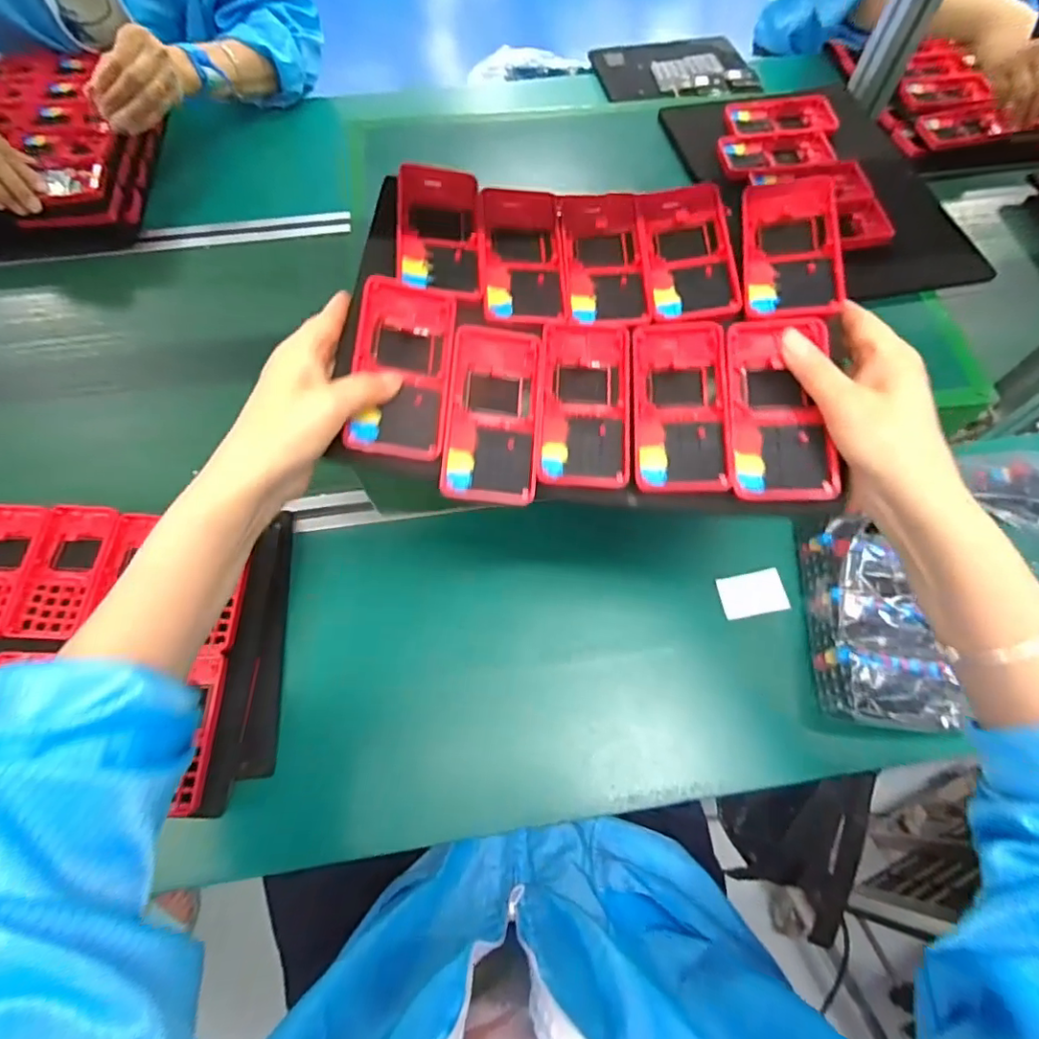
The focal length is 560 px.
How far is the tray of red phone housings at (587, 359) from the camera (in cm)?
39.6
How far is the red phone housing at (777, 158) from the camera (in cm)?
63.6
